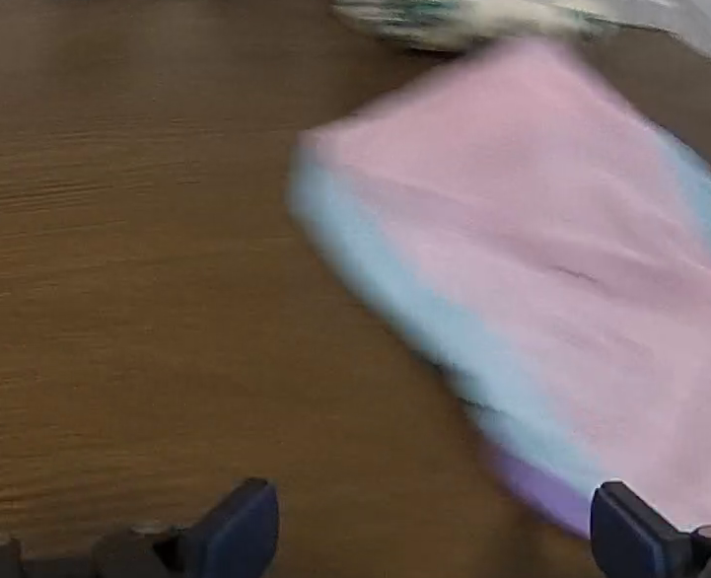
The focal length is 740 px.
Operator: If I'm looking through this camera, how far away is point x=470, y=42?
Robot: 46.3cm from the camera.
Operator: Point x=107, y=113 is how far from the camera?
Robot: I'd say 35.4cm.
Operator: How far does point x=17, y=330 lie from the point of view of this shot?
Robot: Maybe 22.6cm.
